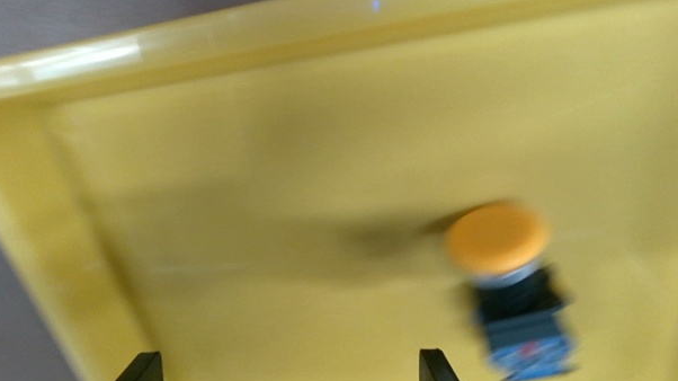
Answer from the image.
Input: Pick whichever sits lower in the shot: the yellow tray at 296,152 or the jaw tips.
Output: the jaw tips
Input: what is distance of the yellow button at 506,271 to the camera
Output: roughly 17.4 cm
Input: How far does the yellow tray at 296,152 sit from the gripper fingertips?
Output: roughly 8.6 cm
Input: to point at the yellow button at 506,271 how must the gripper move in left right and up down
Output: 8.5 cm to the right, then 3.0 cm up
